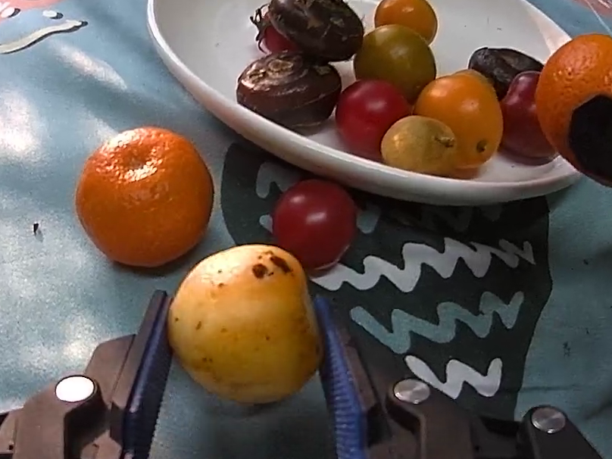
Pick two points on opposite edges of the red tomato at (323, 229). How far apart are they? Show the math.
Physical size ≈ 2.9 cm
Edge pixels: (283, 192), (346, 250)
Apparent size = √((346 − 283)² + (250 − 192)²) = 86 px
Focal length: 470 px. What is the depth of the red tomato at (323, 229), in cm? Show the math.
Depth = focal length × physical size / apparent size = 470 × 2.9 / 86 = 15.8 cm
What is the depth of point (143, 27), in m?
0.258
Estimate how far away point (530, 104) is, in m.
0.172
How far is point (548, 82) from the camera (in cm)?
9.9
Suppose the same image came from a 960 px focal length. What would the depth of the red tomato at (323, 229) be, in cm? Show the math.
Depth = focal length × physical size / apparent size = 960 × 2.9 / 86 = 32.4 cm
